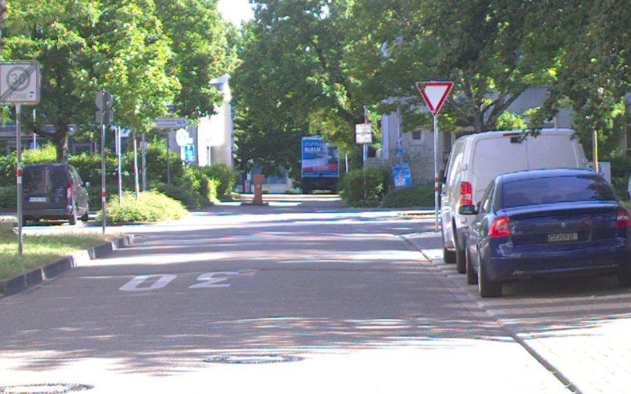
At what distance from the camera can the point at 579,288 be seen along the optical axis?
1058 inches

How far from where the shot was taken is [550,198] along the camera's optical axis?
85.2 feet

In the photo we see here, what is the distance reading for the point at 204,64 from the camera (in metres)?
78.5

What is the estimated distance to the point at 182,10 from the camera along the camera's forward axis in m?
78.3

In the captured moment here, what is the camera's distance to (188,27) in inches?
3005

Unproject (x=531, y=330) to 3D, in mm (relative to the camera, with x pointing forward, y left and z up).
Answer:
(21125, -1976, -1212)

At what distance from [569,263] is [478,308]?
3.99ft

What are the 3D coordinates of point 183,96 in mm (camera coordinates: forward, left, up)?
(68834, 3915, 2965)

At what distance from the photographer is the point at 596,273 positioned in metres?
25.4

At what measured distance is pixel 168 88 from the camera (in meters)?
67.8

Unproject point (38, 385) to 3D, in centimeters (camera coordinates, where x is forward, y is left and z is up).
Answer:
(1634, 194, -132)

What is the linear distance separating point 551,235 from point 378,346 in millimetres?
6295

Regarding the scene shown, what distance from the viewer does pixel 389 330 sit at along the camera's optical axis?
21.2 meters

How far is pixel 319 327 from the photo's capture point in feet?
70.9
